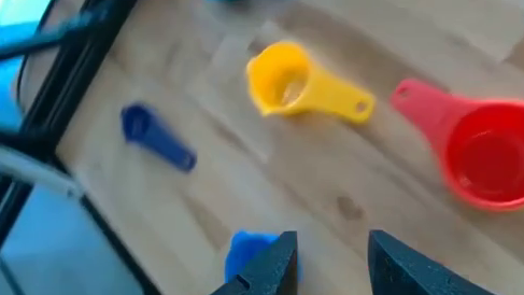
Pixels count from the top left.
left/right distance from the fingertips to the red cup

Right: 16.1 cm.

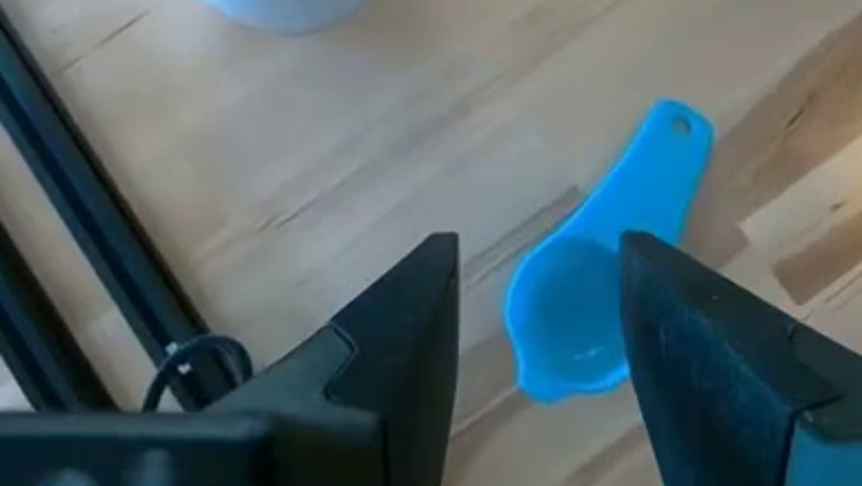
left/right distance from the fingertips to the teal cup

Right: 3.6 cm.

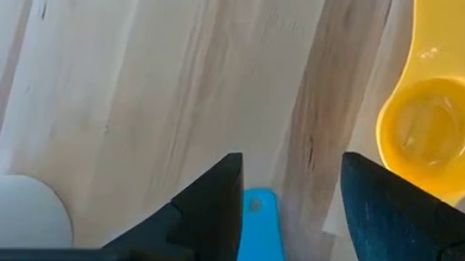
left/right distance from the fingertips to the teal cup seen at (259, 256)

Left: 1.2 cm.

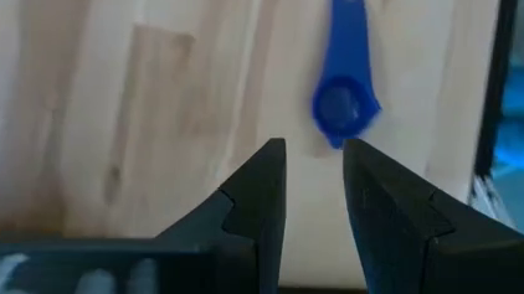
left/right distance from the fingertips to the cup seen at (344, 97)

Right: 3.9 cm.

